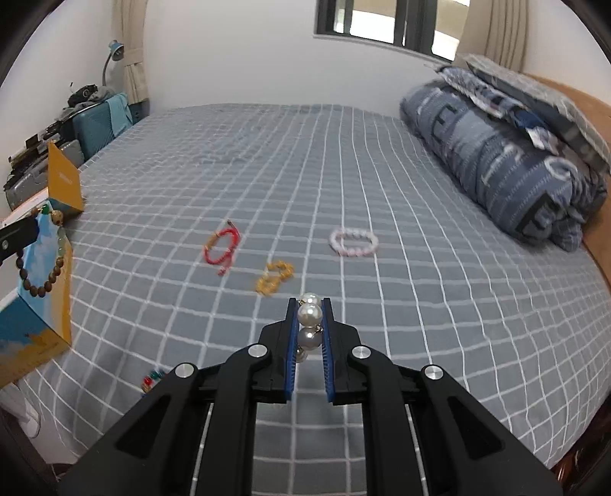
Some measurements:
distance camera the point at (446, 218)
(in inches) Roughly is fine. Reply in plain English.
It's roughly 18 inches from the lens.
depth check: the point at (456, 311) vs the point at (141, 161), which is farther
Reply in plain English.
The point at (141, 161) lies farther out.
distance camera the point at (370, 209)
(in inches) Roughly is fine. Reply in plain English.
18 inches or so.
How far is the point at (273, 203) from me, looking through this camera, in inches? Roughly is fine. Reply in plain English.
About 17 inches from the camera.
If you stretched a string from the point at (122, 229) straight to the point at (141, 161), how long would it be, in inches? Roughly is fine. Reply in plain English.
approx 17 inches
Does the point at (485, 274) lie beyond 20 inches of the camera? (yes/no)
No.
